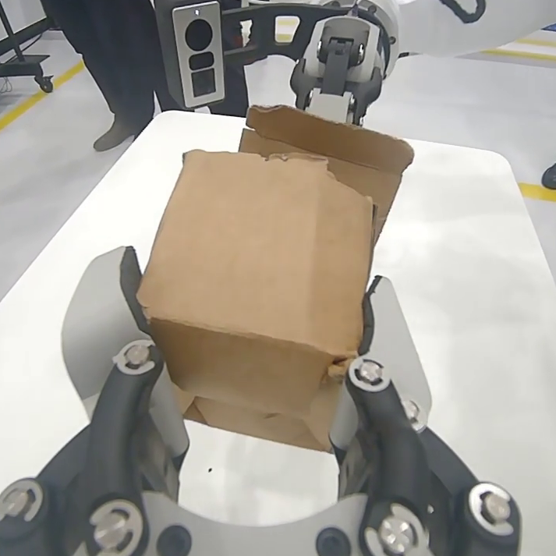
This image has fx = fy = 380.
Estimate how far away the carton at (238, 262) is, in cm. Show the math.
Physical span ~ 6.3 cm
Endpoints: (155, 239), (362, 298)
Apparent span = sqrt((362 - 155)**2 + (298 - 239)**2) = 215 px
Depth = focal length * physical span / apparent span = 380 * 6.3 / 215 = 11.1 cm
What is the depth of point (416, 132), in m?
1.805
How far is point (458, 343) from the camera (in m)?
0.367
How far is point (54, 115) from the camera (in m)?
2.007
